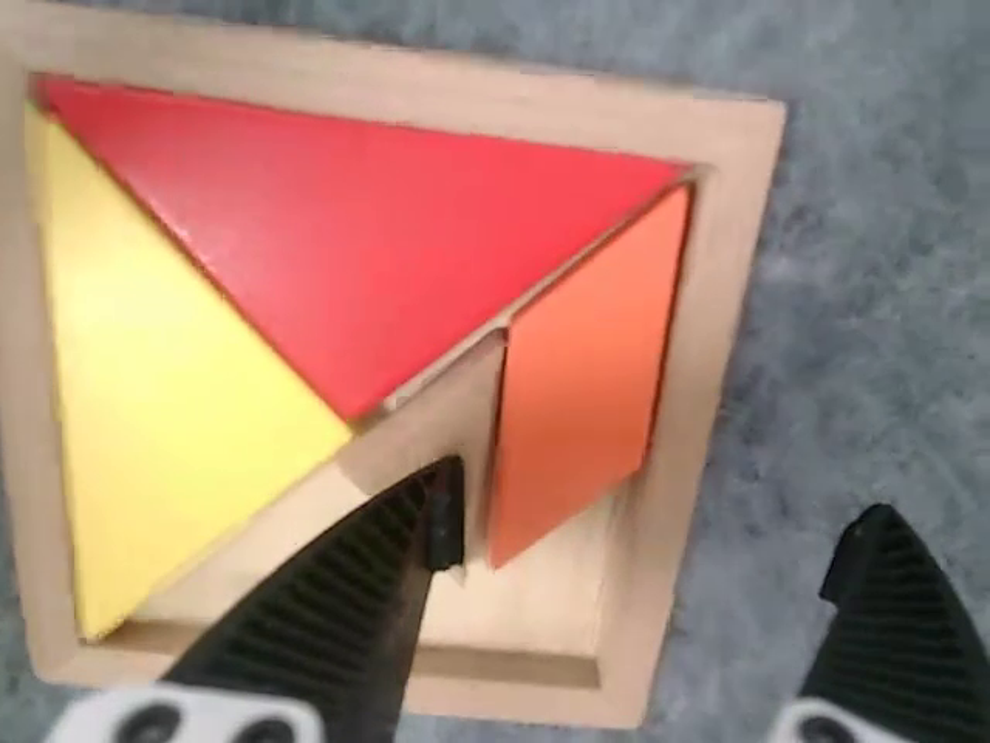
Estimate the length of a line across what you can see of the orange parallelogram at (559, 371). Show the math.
True span: about 2.7 cm
Edge pixels: (505, 362), (659, 388)
Span in the image = sqrt((659 - 505)^2 + (388 - 362)^2) = 156 px
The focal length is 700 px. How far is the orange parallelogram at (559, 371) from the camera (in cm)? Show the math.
Depth = focal length * true span / span in the image = 700 * 2.7 / 156 = 12.1 cm
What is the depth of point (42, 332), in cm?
11.5
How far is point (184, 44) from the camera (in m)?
0.103
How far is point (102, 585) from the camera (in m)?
0.131
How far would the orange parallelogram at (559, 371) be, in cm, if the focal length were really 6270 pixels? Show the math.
Depth = focal length * true span / span in the image = 6270 * 2.7 / 156 = 108.5 cm
